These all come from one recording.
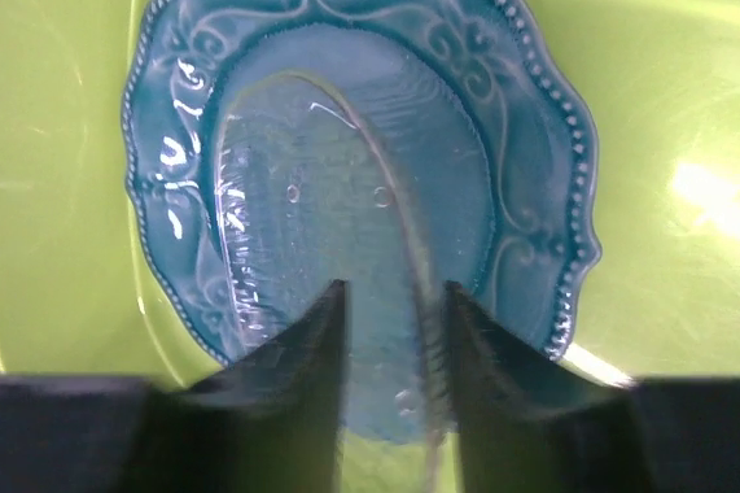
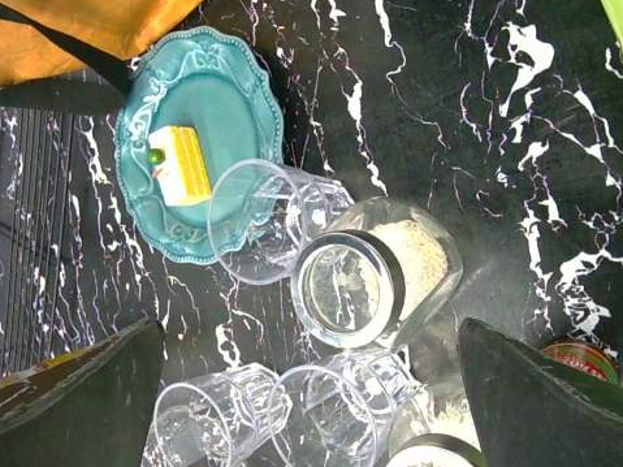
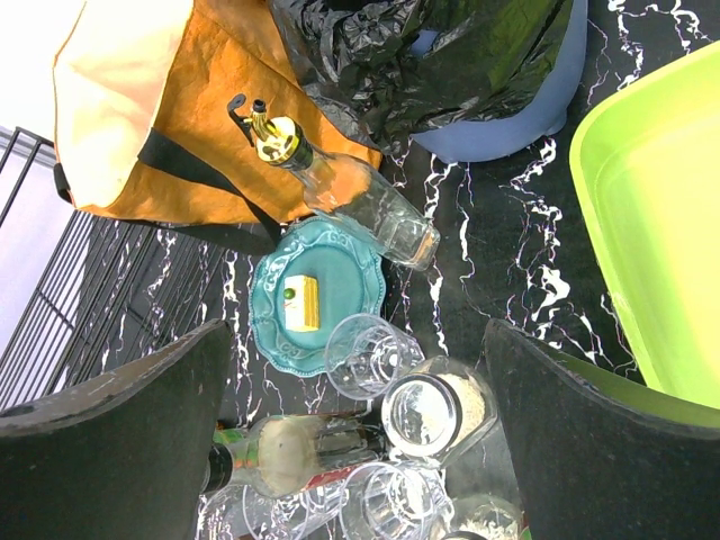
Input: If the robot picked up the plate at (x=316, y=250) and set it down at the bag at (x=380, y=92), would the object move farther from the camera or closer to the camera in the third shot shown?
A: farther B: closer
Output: B: closer
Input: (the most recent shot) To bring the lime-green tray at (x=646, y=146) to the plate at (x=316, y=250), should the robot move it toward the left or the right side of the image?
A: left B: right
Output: A: left
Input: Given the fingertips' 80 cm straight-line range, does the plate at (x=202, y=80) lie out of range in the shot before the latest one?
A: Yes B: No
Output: B: No
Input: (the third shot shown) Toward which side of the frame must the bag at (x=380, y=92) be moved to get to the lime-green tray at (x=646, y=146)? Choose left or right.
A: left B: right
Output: B: right
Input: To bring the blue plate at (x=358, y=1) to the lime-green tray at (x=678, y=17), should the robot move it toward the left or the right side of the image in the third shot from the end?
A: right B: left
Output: A: right
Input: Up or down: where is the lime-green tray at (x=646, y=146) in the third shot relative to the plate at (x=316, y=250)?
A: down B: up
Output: B: up
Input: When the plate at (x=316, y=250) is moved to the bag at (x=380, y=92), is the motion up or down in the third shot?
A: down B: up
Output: B: up
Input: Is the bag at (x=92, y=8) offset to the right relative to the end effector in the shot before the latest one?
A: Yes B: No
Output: B: No
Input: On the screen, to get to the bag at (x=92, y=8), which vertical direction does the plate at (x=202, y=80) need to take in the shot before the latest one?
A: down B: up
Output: B: up
